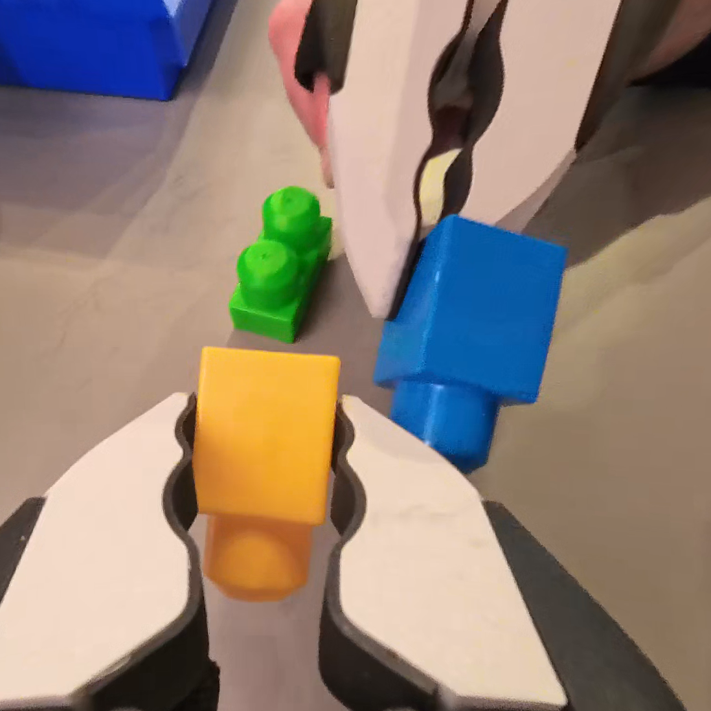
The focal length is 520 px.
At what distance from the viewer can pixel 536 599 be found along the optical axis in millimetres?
74

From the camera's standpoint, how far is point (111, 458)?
0.093m

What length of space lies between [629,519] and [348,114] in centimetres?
19.2

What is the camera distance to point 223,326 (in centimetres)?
26.0

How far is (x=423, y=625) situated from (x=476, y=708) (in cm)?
1.2

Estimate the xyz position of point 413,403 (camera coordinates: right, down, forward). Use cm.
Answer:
(1.3, 1.3, 13.2)

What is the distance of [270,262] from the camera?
0.758ft

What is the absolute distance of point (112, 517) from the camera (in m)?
0.078

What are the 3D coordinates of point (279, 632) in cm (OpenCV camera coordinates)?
(-3.1, 11.2, 19.2)

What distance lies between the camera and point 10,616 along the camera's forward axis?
5.9 cm

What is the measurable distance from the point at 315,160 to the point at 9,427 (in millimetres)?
218

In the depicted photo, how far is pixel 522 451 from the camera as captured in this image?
0.240 metres

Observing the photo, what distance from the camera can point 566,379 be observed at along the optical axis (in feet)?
0.851

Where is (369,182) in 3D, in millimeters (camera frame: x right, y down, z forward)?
(1, -41, 142)

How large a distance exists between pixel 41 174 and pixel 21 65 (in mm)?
73

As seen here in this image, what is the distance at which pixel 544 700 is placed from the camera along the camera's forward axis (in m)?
0.060
